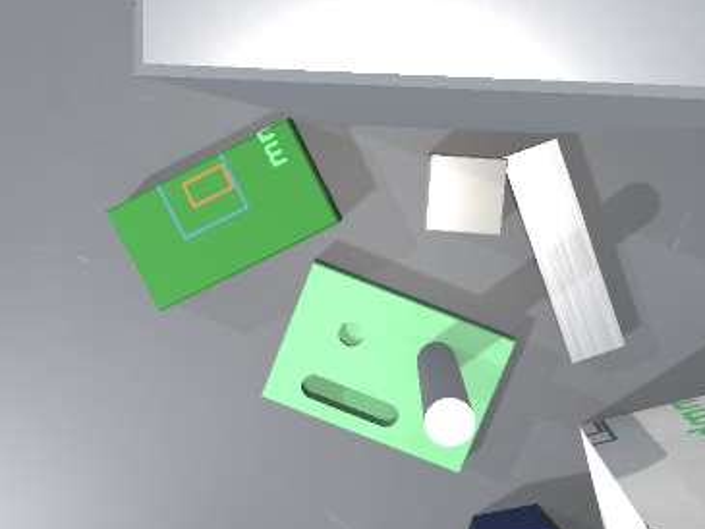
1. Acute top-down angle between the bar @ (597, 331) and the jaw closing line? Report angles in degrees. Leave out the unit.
68
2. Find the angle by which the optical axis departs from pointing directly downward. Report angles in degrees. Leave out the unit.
8
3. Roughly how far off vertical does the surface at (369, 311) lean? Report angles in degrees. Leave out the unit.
89
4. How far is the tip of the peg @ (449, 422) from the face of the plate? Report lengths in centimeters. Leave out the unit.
6
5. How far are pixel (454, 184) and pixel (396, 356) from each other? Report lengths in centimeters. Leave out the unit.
6
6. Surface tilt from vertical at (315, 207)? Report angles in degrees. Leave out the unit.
89
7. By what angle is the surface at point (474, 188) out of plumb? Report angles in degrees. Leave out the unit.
90
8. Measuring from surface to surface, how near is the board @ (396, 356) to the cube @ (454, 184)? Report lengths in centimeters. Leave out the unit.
2
